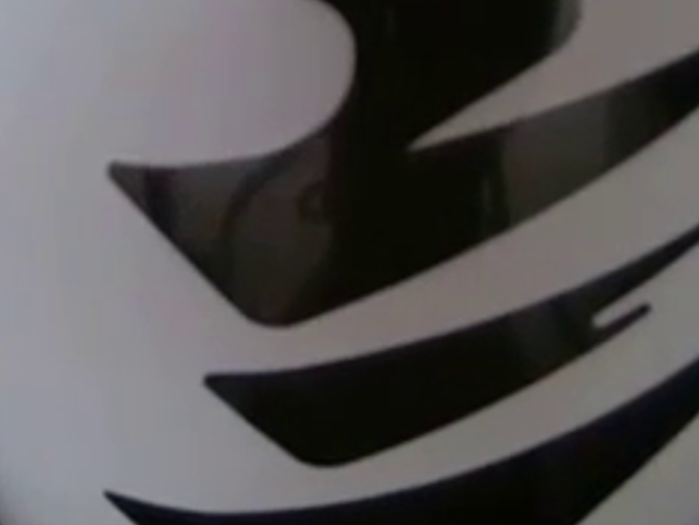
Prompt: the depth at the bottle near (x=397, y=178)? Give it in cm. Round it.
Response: 5 cm

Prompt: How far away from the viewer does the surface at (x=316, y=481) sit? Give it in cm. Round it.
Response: 6 cm

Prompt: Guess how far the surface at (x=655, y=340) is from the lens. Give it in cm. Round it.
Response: 6 cm

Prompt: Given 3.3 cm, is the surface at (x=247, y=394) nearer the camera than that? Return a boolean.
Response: false

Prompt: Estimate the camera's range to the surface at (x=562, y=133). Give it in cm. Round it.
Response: 6 cm

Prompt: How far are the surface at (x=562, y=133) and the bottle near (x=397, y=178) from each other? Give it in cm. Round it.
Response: 1 cm

